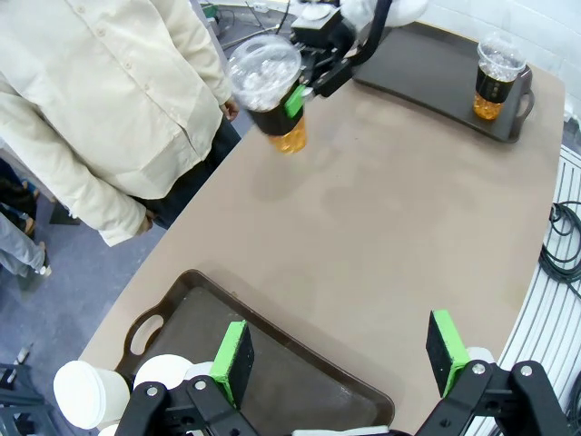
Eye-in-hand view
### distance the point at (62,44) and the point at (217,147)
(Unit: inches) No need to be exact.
Roughly 19 inches.

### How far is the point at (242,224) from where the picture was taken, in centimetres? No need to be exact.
It's 56 centimetres away.

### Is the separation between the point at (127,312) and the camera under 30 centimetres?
no

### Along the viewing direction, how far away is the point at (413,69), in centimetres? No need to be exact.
64 centimetres, roughly.

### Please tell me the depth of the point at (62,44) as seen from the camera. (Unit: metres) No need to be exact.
The depth is 0.39 metres.

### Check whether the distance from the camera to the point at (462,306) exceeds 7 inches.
yes

